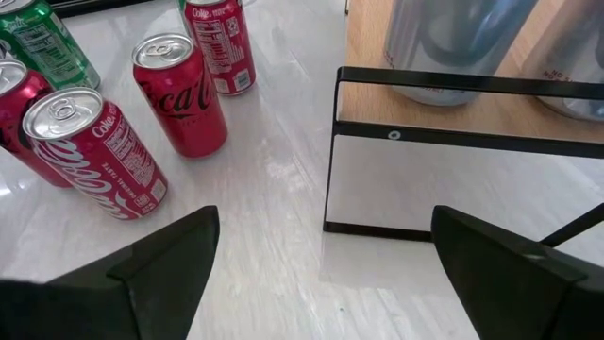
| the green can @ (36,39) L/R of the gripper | left |
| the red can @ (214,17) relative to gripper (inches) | left: 4.1, then up: 3.7, then forward: 10.2 |
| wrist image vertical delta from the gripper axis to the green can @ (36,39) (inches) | up: 2.9 |
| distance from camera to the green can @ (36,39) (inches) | 13.1 |
